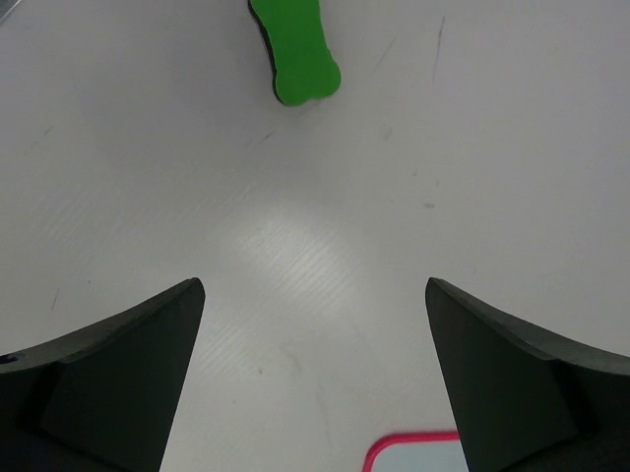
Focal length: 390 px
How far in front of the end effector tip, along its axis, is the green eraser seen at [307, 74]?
15.4 cm

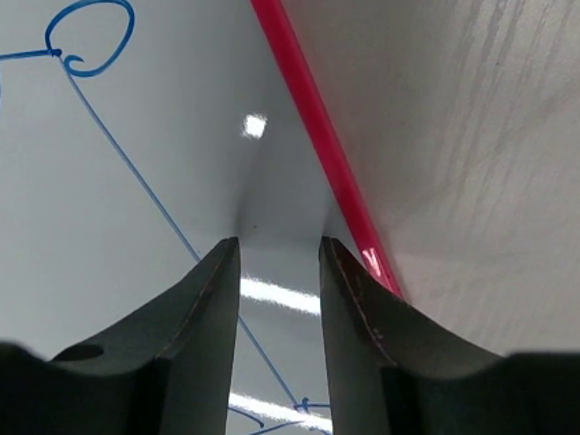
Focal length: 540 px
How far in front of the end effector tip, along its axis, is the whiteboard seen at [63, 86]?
3.4 cm

